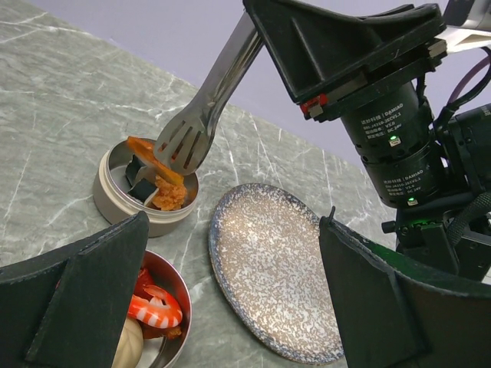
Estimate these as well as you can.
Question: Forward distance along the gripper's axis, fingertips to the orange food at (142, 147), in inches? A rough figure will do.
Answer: 6 in more.

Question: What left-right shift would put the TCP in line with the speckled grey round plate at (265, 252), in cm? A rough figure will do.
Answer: It's 3 cm right.

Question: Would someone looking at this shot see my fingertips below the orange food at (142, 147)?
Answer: Yes.

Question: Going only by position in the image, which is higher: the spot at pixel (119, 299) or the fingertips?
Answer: In the image, the fingertips appear higher than the spot at pixel (119, 299).

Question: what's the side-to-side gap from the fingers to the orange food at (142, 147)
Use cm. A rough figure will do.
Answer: 11 cm left, roughly.

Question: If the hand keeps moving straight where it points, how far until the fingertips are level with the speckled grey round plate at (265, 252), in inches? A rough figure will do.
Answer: Looks like 5 in.

